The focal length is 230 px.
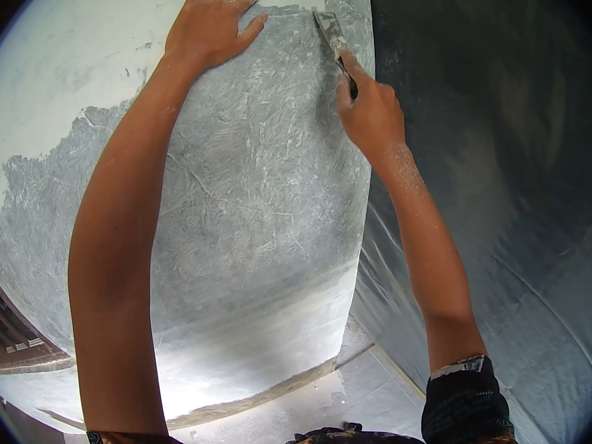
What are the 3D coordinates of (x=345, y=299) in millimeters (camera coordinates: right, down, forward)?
(160, 247, 689)

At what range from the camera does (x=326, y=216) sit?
0.451m

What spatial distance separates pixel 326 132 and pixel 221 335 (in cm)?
51.9

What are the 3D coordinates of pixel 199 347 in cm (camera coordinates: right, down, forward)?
(-25.4, 32.8, 49.3)

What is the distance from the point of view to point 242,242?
392mm

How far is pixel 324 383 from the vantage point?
1249mm

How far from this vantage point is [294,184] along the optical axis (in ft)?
1.248

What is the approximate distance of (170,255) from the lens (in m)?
0.334

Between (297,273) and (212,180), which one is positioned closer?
(212,180)

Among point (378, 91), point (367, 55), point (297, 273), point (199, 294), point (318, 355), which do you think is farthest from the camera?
point (318, 355)

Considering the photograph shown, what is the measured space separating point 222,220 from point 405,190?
26.9 cm

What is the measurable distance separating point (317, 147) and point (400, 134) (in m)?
0.151

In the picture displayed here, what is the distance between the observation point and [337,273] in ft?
1.914

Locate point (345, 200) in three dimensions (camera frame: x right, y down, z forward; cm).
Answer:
(10.0, -4.4, 45.1)

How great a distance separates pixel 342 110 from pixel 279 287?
39.4cm

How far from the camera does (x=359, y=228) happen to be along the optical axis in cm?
52.2

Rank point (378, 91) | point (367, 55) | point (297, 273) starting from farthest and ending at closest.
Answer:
point (297, 273), point (367, 55), point (378, 91)

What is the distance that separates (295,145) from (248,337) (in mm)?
504

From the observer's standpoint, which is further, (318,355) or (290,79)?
(318,355)

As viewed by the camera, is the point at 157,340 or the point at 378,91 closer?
the point at 378,91

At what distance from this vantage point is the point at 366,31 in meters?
0.267

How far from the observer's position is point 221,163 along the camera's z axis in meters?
0.303

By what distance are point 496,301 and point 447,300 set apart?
0.322 metres
